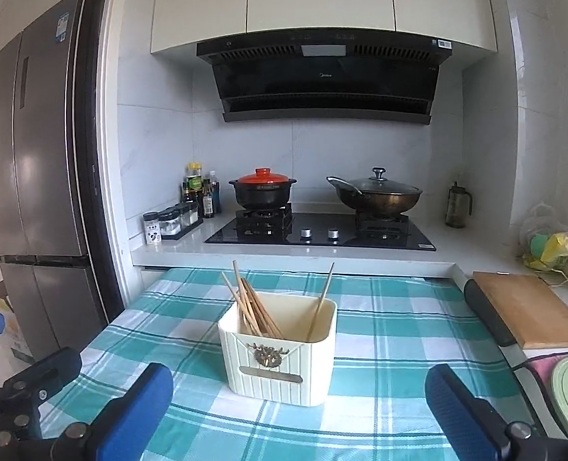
Operator: Find the depth of the surface at 349,134.
Robot: ~130 cm
Operator: Taking 31 cm as the threshold, is the surface at 118,336 beyond it from the camera?
Robot: yes
Operator: The surface at 545,155 vs the surface at 285,55: is the first one farther from the camera?
Robot: no
Operator: From the surface at 185,266, how far is the surface at 545,155?
Robot: ~125 cm
Operator: What depth does the camera see the surface at 185,266 at?
Robot: ~94 cm
Operator: If you stretched a string from the surface at 114,85 straight to the surface at 285,55, how long would it be?
Robot: ~62 cm
